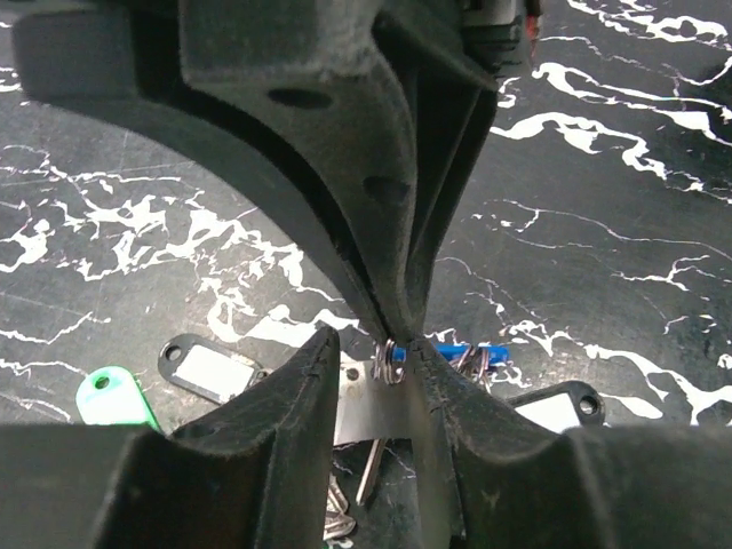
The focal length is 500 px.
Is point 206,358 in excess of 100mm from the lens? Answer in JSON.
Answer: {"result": true}
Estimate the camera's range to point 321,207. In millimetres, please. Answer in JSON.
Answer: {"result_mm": 102}
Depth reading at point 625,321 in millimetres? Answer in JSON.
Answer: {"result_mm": 204}
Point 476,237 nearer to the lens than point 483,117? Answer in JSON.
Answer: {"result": false}
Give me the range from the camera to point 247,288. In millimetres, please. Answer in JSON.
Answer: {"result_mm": 223}
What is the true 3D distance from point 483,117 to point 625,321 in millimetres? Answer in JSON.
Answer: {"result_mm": 124}
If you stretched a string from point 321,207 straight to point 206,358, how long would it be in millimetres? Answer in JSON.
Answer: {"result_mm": 129}
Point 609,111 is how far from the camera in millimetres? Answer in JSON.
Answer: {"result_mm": 262}
